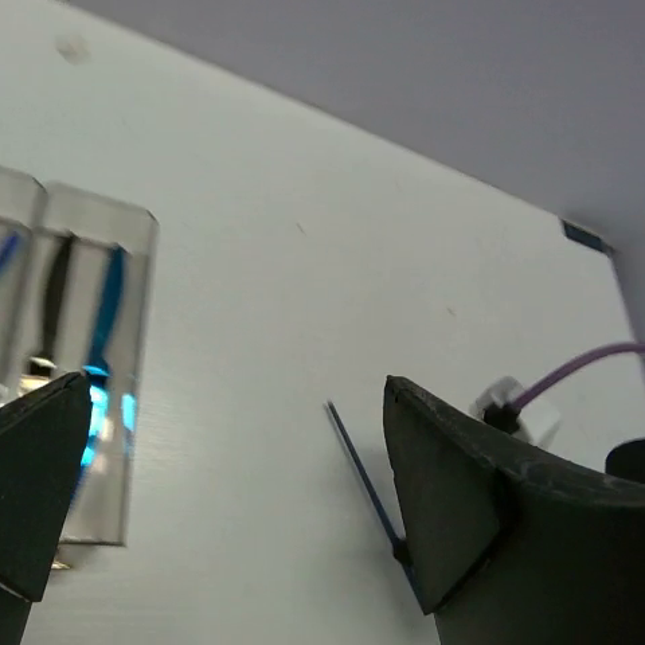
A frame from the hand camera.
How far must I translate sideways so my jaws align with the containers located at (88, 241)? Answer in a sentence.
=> The lateral move that lines the hand up with the containers located at (88, 241) is 12.6 cm to the left.
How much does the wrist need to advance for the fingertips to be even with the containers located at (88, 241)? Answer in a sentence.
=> The remaining forward travel before the fingers are even with the containers located at (88, 241) is 23.1 cm.
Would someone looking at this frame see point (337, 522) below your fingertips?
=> Yes.
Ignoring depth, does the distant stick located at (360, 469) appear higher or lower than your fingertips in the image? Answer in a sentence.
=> In the image, the distant stick located at (360, 469) appears lower than the fingertips.
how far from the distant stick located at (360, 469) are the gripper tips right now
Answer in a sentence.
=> The gap from the gripper tips to the distant stick located at (360, 469) is around 34.7 cm.
